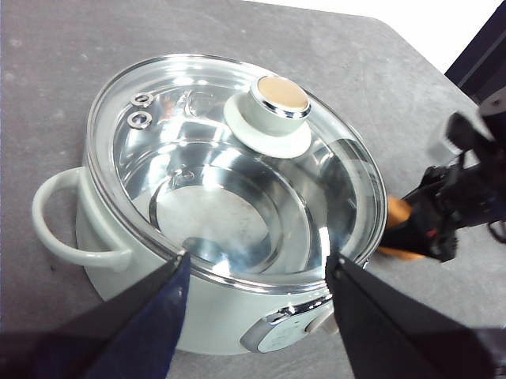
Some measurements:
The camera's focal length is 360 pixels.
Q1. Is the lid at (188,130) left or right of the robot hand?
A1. I'm going with left.

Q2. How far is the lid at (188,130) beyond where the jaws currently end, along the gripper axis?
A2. Looks like 22.5 cm.

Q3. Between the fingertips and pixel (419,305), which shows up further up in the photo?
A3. The fingertips are further up in the photo.

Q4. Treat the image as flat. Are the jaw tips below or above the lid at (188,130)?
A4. In the image, the jaw tips are below the lid at (188,130).

